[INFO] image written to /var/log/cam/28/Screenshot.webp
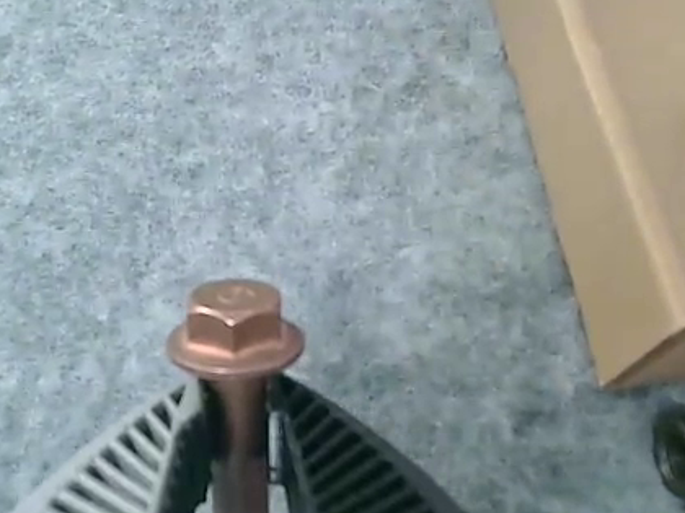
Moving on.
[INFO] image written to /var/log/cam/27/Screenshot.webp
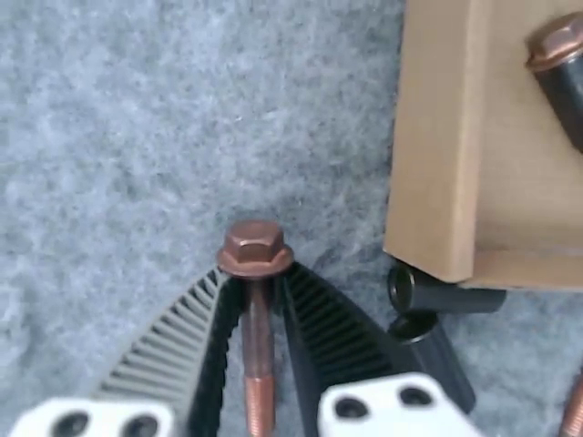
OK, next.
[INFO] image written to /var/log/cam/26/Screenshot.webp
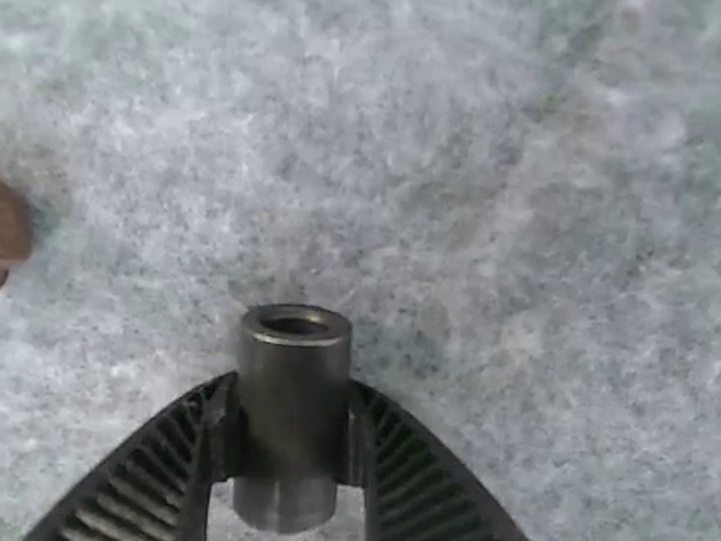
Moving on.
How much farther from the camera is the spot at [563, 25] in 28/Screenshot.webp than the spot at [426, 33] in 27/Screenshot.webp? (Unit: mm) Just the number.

66

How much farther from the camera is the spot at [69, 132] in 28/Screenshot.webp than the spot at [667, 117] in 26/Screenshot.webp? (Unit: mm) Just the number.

84

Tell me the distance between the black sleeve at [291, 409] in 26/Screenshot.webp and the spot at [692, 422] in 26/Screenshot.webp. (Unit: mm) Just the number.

76

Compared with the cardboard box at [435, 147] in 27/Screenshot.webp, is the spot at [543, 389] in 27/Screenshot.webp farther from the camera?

yep

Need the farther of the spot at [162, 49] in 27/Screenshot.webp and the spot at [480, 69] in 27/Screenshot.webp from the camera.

spot at [162, 49] in 27/Screenshot.webp

